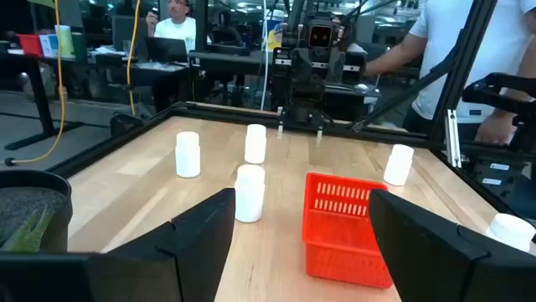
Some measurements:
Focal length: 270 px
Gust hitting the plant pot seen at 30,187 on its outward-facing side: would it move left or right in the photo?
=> right
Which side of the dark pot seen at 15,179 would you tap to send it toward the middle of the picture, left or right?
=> left
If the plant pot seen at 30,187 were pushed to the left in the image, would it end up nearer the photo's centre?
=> no
